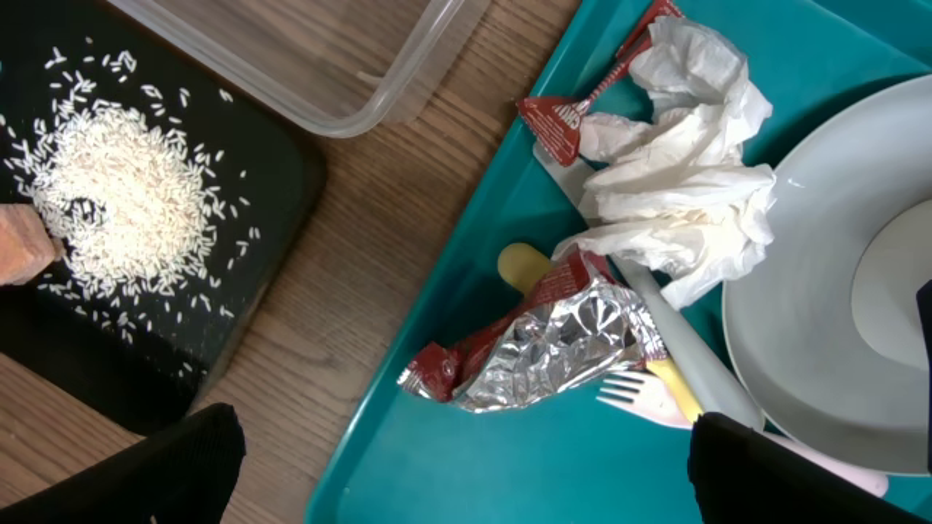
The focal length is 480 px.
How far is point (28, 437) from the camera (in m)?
0.312
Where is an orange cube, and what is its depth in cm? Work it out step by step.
Location: (22, 239)
Edges: (29, 207), (29, 278)
Apparent size = 278 - 207 = 71 px
True size ≈ 4.0 cm
Depth = focal length · true size / apparent size = 480 · 4.0 / 71 = 27.0 cm
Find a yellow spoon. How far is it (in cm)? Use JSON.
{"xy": [520, 265], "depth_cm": 24.4}
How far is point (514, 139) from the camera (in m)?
0.224
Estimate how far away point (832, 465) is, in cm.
24.1
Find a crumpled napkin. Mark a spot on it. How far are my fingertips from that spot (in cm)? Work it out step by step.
Where the fingertips would meet: pixel (463, 430), depth ≈ 9.5 cm
Crumpled napkin: pixel (685, 160), depth ≈ 18.8 cm
Ahead = object depth - fingertip depth = 18.8 - 9.5 = 9.3 cm
Right of the fingertips ≈ 8.7 cm
Down from the fingertips ≈ -7.5 cm
Straight-line distance = √(ahead² + right² + down²) = √(9.3² + 8.7² + (-7.5)²) = 14.8 cm
